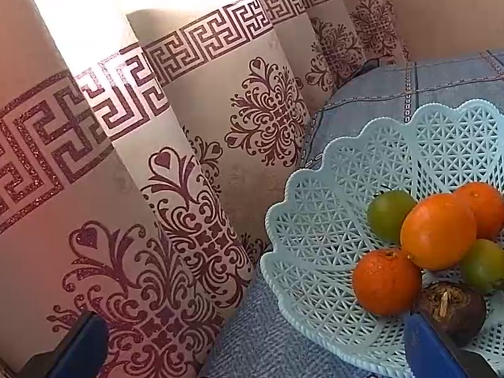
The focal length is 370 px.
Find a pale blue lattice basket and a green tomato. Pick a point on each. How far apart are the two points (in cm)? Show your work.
Pale blue lattice basket: at (318, 231), depth: about 24.3 cm
Green tomato: at (389, 209), depth: about 22.5 cm
Difference in the image plane: about 4.5 cm
Depth difference = 24.3 - 22.5 = 1.8 cm
Total distance = sqrt(difference in the image plane^2 + depth difference^2) = sqrt(4.5^2 + 1.8^2) = 4.8 cm
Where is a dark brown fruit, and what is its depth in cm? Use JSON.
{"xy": [459, 310], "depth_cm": 14.9}
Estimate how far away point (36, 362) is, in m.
0.076
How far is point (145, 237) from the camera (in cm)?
19.3
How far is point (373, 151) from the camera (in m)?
0.269
